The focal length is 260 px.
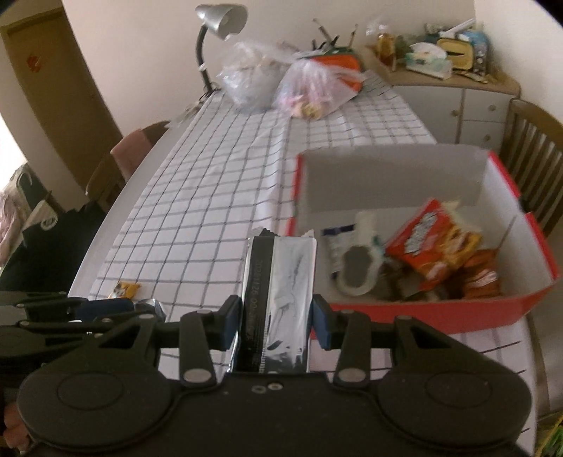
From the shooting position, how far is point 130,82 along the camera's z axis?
3.087 ft

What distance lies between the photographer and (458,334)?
226 millimetres

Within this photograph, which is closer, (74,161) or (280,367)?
(280,367)

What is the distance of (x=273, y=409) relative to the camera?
1.84 inches

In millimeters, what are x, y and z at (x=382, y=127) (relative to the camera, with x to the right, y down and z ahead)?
(241, -255, 526)

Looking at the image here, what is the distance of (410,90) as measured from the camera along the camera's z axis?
669 millimetres

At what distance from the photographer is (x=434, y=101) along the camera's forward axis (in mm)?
680

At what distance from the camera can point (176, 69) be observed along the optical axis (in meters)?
0.918

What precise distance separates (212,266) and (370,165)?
0.863 ft

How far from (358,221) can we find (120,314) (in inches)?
11.56

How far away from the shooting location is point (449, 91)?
639 millimetres

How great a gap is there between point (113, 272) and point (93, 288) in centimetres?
5.6

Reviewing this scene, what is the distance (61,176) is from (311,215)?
87.04 inches

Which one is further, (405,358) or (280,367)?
(280,367)

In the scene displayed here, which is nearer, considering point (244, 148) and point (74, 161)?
point (244, 148)

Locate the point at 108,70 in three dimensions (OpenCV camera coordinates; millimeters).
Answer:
(-814, -815, 876)

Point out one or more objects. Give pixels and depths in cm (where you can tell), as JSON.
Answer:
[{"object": "cluttered sideboard", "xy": [450, 88], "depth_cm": 62.8}, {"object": "white packet", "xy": [355, 266], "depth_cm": 29.9}, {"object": "open red box", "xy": [520, 309]}, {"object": "desk lamp", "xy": [218, 21], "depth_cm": 56.7}]

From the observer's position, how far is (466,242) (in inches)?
8.98
